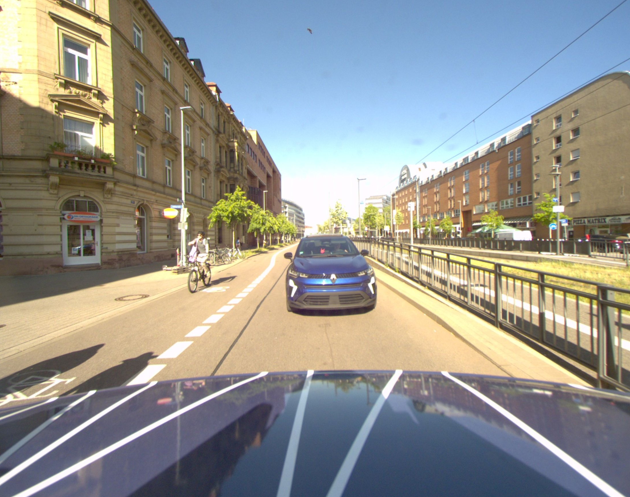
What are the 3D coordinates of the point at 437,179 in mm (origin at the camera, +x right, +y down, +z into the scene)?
(34025, -19154, 72272)

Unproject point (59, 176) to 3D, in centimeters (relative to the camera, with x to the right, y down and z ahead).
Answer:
(-1111, -315, 1109)

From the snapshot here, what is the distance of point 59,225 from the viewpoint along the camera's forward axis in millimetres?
11852

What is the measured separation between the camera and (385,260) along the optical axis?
9.70m

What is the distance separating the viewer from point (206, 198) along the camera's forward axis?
25019 millimetres

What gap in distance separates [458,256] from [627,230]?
87.0 ft

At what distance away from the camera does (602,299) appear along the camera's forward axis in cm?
664

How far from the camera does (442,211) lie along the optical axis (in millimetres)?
70416

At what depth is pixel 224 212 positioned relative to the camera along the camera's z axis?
22.0m

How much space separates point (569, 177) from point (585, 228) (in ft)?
22.9

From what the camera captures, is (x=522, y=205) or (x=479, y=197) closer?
(x=522, y=205)

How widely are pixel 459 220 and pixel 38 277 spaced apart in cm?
6915

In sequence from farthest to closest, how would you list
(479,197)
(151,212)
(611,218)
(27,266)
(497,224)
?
(479,197)
(497,224)
(611,218)
(151,212)
(27,266)

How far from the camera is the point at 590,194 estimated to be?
31925mm

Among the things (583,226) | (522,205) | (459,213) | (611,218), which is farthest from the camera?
(459,213)

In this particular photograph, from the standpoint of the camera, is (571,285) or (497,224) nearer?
(571,285)

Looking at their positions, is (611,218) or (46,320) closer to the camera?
(46,320)

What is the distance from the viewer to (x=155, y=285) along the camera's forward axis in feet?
32.5

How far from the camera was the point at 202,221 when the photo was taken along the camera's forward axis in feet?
77.6

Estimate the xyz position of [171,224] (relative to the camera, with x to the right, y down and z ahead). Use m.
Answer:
(-10.67, -1.81, 19.19)

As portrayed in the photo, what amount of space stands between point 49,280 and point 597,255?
88.2 ft

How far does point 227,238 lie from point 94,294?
71.9 ft

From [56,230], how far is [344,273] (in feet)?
46.9
